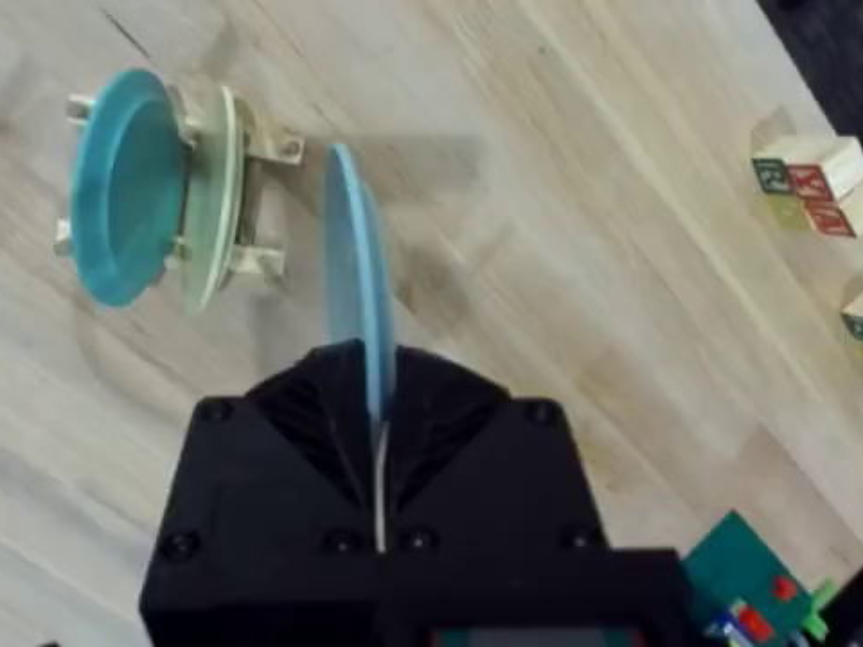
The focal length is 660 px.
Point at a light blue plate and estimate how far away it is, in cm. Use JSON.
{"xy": [126, 198], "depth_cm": 30.0}
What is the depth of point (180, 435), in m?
0.419
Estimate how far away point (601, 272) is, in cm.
46.4
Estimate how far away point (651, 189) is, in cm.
45.8
